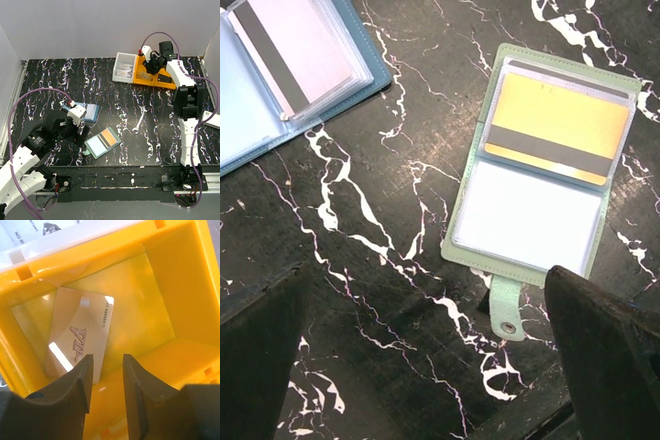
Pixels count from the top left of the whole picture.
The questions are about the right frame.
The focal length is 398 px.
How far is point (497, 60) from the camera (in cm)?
27.9
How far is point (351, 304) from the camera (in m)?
0.28
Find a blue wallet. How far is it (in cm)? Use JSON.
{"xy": [225, 88], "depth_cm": 27.6}
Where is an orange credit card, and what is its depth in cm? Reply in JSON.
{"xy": [559, 127], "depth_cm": 26.6}
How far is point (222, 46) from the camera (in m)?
0.28
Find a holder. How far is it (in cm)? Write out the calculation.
Position in the image: (474, 197)
Edges: (462, 178), (604, 218)
Apparent size = sqrt((604 - 462)^2 + (218 - 178)^2) = 148 px
True size: about 10.2 cm
Depth = focal length * true size / apparent size = 398 * 10.2 / 148 = 27.4 cm
